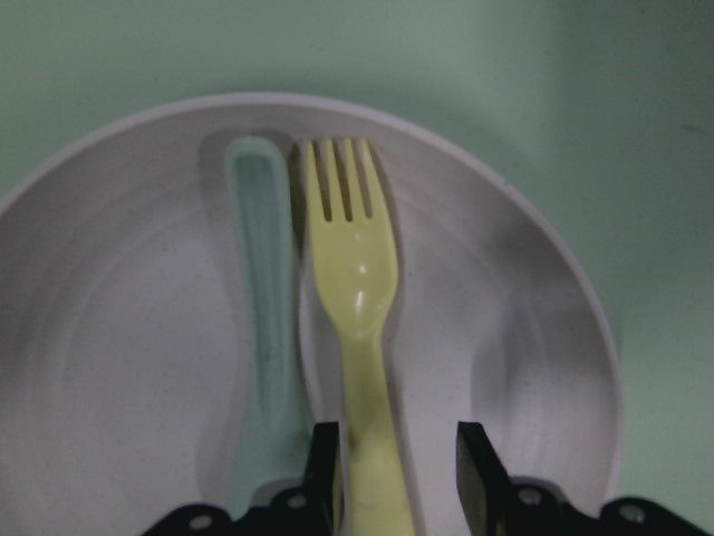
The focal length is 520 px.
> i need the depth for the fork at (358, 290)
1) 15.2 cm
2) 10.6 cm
1) 15.2 cm
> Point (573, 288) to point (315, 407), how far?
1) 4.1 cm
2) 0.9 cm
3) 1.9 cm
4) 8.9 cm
4) 8.9 cm
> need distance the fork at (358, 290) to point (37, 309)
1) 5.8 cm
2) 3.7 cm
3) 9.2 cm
3) 9.2 cm
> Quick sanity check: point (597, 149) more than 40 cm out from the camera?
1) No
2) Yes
1) No
